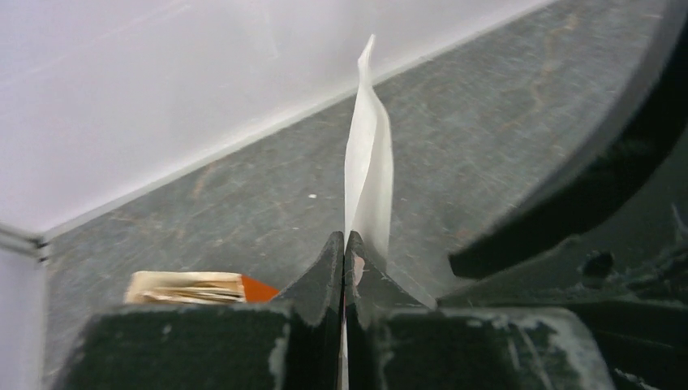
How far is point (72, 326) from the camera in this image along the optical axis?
528 millimetres

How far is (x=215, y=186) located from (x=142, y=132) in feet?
0.451

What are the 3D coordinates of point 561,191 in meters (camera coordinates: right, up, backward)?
(0.062, 0.001, -0.102)

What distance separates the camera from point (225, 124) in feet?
1.945

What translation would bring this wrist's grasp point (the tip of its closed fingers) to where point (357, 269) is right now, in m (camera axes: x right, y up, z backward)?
(0.004, -0.003, 0.048)

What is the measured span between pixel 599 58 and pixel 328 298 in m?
0.626

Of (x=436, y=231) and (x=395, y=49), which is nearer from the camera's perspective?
(x=436, y=231)

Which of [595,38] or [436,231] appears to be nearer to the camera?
[436,231]

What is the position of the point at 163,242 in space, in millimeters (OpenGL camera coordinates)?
(-297, -74, -556)

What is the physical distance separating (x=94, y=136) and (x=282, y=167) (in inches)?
11.18

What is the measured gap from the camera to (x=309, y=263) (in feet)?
1.588

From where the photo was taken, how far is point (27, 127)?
1.582 feet

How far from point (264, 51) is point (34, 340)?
56.7 centimetres

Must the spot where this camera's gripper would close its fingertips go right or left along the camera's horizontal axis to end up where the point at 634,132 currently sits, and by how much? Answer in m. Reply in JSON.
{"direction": "right", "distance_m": 0.071}

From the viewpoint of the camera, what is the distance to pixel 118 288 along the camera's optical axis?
539 millimetres

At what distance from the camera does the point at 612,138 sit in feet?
0.292

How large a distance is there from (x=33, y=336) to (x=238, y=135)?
1.475ft

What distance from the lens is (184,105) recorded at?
537 millimetres

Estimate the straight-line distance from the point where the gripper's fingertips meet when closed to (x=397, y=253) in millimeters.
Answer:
324

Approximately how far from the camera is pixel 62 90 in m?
0.459

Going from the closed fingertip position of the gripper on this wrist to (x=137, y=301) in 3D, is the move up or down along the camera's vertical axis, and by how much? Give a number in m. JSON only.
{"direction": "down", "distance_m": 0.096}

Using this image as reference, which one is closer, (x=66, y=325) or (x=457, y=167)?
(x=457, y=167)

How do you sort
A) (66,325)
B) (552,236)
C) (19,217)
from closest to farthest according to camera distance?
(552,236) < (66,325) < (19,217)

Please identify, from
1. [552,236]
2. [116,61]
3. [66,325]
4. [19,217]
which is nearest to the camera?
[552,236]

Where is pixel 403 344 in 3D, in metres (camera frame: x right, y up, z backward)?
(0.005, -0.013, -0.031)

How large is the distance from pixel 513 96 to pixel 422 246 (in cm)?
27.3

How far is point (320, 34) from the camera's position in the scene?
1.713 feet
